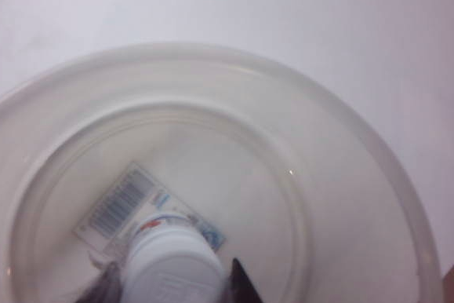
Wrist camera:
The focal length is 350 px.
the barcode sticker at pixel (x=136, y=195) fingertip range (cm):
7
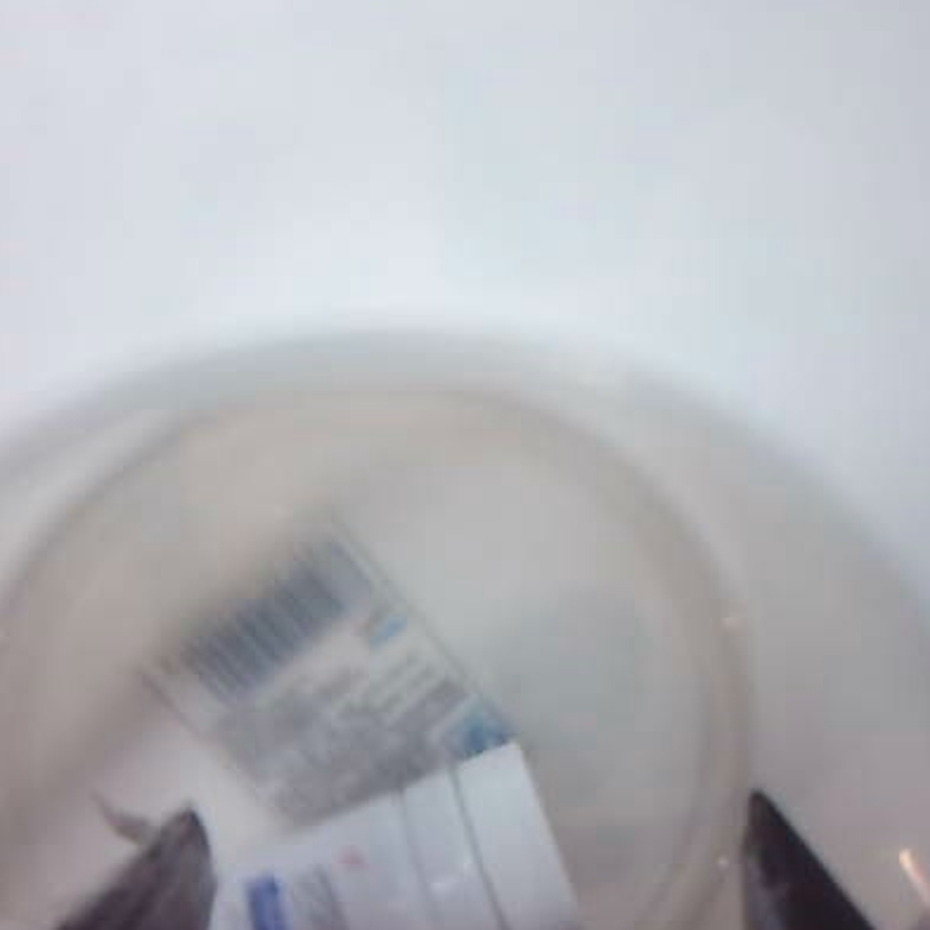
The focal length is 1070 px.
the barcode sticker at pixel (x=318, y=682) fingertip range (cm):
10
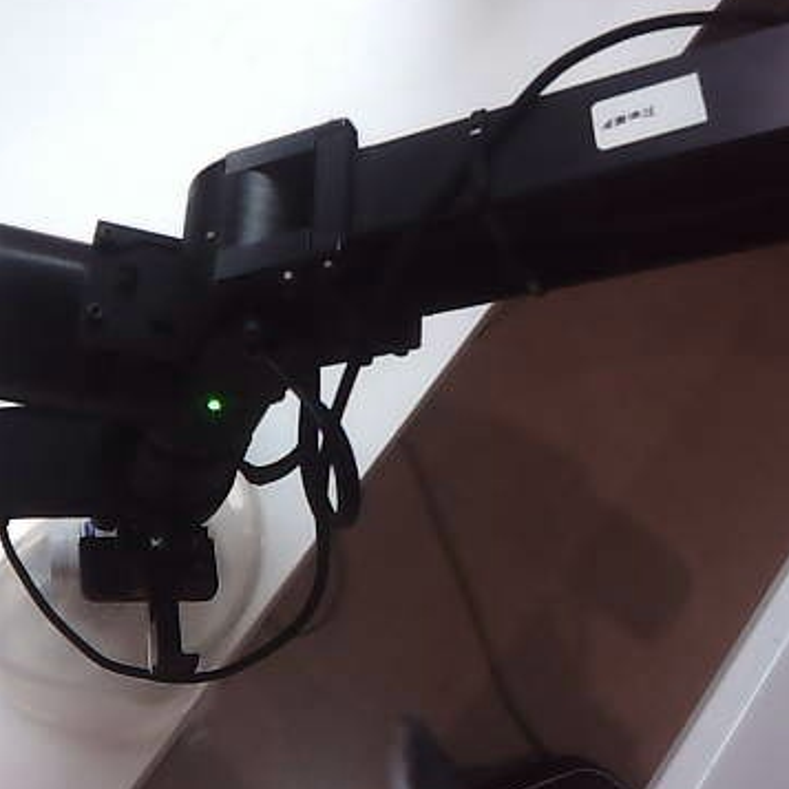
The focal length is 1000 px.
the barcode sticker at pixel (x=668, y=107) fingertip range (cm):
22
